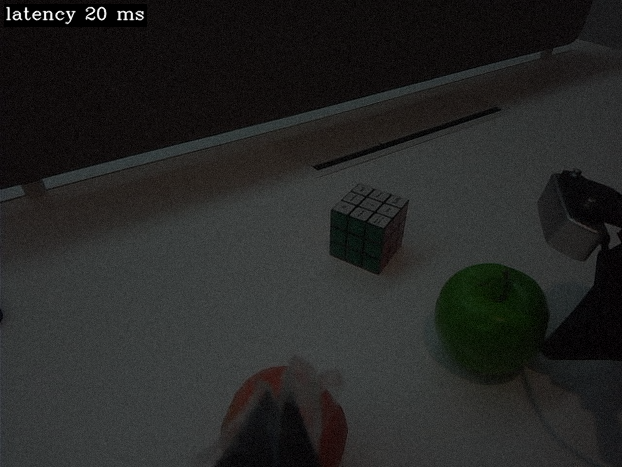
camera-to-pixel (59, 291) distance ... 0.411 meters
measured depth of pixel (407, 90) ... 0.808 meters
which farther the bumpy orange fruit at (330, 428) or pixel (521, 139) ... Pixel (521, 139)
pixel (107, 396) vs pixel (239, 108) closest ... Pixel (107, 396)
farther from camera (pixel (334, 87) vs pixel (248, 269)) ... Pixel (334, 87)
